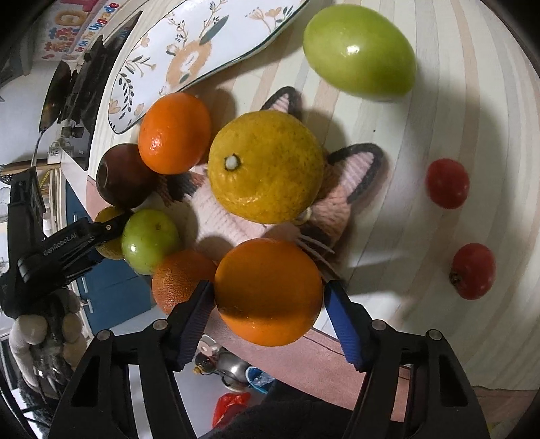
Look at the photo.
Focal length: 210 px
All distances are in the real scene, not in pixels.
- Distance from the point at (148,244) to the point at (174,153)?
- 0.07 m
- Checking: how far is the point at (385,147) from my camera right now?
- 0.09 m
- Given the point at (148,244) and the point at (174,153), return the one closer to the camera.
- the point at (174,153)
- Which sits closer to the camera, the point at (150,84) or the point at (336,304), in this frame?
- the point at (336,304)
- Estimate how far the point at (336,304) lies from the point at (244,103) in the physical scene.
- 0.13 m
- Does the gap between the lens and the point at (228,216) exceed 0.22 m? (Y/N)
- N
